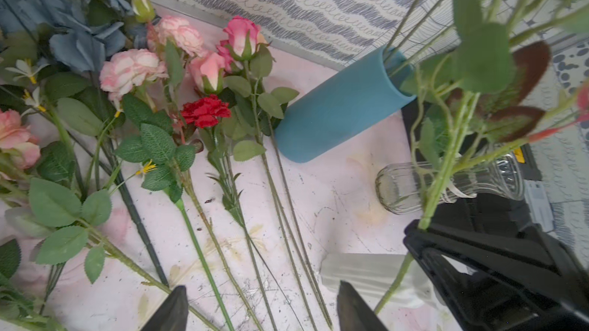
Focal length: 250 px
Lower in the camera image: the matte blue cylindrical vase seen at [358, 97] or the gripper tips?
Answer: The gripper tips are lower in the camera image.
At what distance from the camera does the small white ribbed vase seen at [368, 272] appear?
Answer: I'd estimate 0.343 metres.
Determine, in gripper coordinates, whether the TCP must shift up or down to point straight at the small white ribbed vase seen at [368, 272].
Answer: It's down in the gripper's frame.
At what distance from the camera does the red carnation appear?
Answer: I'd estimate 0.331 metres.
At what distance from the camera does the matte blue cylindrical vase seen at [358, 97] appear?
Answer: I'd estimate 0.304 metres.
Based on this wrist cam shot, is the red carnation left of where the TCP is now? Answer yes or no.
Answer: Yes
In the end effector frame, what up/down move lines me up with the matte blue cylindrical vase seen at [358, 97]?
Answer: Looks like 0.012 metres up.
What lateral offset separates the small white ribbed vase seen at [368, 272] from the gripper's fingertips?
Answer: About 0.145 metres right.
